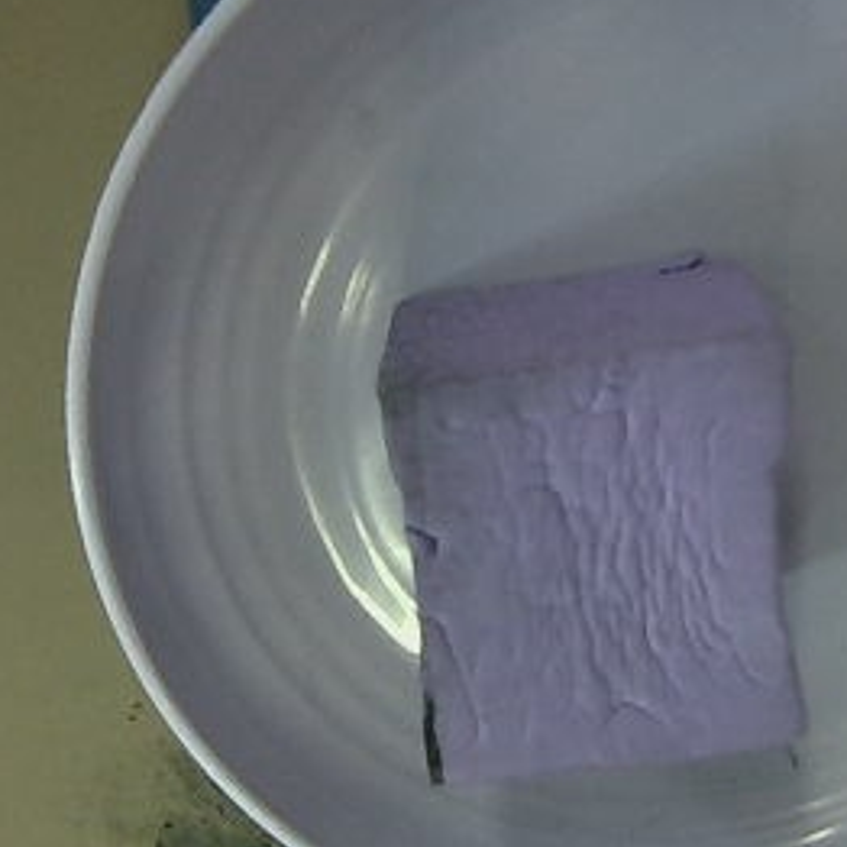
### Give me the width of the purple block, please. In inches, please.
Approximately 2.0 inches.

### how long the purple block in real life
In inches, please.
Approximately 3.1 inches.

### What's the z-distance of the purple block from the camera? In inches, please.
Approximately 8.0 inches.

